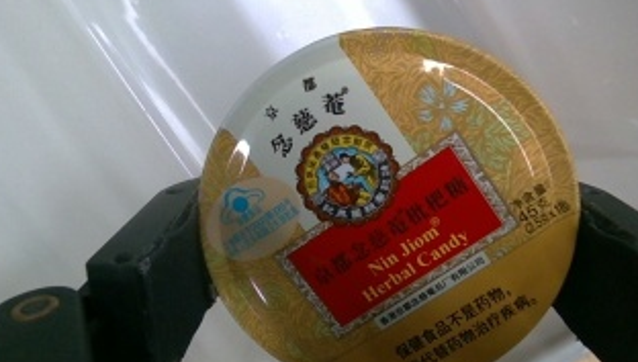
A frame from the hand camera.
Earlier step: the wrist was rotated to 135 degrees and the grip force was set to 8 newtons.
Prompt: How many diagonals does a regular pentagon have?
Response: A regular pentagon has five diagonals.

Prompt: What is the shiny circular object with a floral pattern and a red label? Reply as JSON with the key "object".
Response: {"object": "herbal candy tin"}

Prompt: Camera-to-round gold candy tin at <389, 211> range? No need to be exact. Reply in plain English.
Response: Maybe 7 cm.

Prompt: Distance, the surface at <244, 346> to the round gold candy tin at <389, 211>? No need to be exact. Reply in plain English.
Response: Around 18 cm, point to point.

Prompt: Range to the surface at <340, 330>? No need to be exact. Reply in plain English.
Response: The camera is 7 cm from the surface at <340, 330>.

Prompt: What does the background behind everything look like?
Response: It is a smooth, pale, slightly glossy surface with soft streaks of light.

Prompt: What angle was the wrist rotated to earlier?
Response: 135 degrees

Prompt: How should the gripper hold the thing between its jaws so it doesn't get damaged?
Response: Gently by the rim, without squeezing hard

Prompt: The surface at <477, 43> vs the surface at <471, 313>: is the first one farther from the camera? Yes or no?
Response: yes

